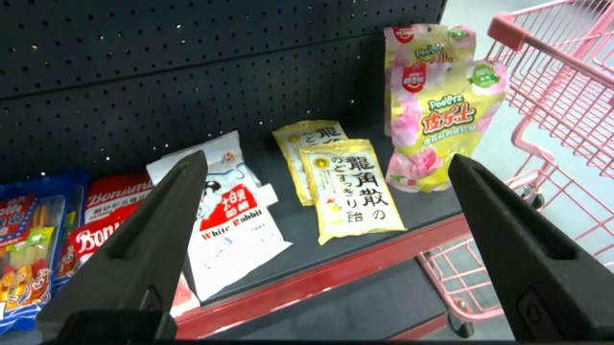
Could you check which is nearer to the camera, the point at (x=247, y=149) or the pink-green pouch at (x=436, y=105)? The pink-green pouch at (x=436, y=105).
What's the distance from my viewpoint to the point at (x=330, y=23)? 19.8 inches.
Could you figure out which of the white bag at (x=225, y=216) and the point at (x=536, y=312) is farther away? The white bag at (x=225, y=216).
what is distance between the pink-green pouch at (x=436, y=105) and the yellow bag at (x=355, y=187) 6.5 inches.
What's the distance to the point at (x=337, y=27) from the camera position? 20.1 inches.
